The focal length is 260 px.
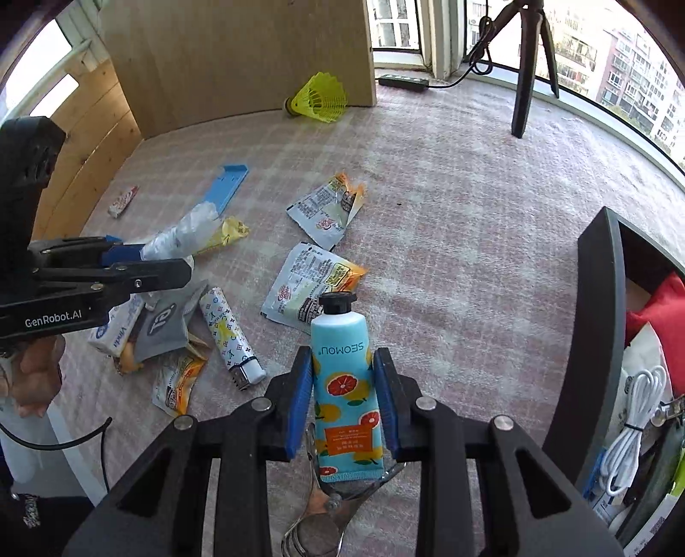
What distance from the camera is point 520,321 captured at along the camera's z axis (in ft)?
0.51

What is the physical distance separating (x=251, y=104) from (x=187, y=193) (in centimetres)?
16.3

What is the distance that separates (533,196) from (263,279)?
25.7cm

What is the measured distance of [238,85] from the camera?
0.908 feet

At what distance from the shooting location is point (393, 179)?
0.22m

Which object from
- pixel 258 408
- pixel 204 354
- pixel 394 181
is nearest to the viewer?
pixel 258 408

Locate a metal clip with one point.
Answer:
[317,514]

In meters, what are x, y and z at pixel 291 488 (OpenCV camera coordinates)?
(-0.036, 0.143, 0.142)

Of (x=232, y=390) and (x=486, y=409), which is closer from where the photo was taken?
(x=486, y=409)

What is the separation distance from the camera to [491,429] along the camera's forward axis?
6.3 centimetres

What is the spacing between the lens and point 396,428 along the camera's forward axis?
0.07m

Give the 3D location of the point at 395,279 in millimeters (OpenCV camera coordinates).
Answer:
(38, -4, 187)

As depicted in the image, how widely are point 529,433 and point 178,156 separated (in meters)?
0.56

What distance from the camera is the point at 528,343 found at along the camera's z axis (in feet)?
0.49

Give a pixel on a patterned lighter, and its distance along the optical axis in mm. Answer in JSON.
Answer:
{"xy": [227, 339], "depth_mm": 183}

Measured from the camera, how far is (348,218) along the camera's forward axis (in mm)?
214

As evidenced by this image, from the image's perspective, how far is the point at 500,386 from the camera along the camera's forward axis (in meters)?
0.14

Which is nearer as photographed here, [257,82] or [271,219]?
[271,219]

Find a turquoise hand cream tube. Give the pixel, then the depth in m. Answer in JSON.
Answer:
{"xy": [346, 399], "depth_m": 0.108}

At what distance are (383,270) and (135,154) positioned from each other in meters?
0.68
